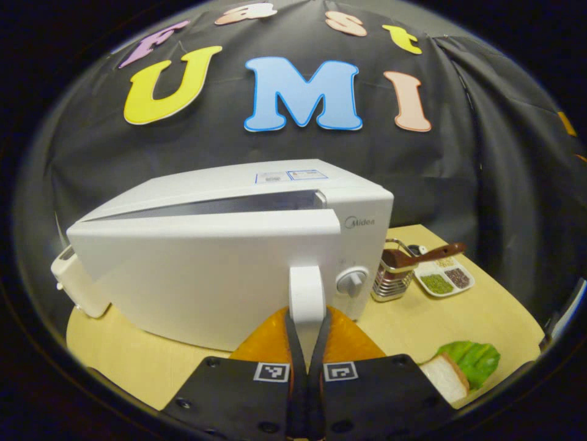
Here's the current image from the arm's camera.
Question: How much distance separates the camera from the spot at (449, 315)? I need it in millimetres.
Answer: 262mm

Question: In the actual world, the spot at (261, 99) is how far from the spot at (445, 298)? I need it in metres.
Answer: 0.750m

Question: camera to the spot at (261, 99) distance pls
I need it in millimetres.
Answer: 458mm

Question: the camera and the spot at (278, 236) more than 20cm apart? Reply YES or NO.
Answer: NO

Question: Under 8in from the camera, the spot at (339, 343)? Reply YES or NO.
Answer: YES

